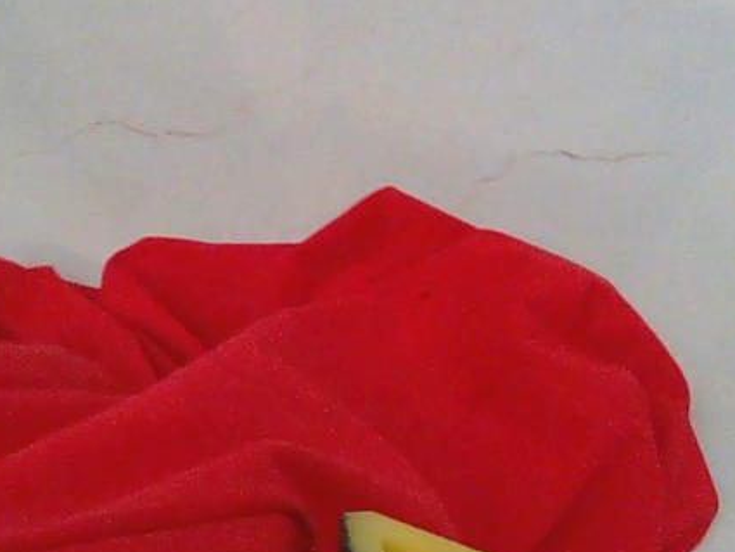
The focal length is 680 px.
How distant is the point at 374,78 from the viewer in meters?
0.377

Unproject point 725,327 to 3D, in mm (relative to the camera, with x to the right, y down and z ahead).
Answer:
(152, 22, 303)

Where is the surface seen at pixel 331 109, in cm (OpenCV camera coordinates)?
(-2.0, -9.0, 37.1)

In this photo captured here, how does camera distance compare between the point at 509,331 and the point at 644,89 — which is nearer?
the point at 509,331

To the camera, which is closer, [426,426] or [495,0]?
[426,426]

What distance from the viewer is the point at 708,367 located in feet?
0.974

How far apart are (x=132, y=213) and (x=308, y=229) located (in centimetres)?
9.8

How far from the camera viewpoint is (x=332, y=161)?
35.7 cm

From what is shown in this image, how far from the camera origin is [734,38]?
0.363 metres

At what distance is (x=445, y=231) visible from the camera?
0.312m

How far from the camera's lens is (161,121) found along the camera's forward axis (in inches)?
14.97

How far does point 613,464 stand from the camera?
0.804 feet

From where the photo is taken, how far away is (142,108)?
15.19 inches

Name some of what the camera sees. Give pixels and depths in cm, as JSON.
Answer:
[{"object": "red cloth", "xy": [448, 371], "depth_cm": 27.0}]

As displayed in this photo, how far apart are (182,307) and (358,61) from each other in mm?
172

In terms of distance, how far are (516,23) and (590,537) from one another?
0.880ft

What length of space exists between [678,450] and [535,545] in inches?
2.76

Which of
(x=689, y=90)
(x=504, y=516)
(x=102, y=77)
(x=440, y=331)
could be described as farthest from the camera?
(x=102, y=77)
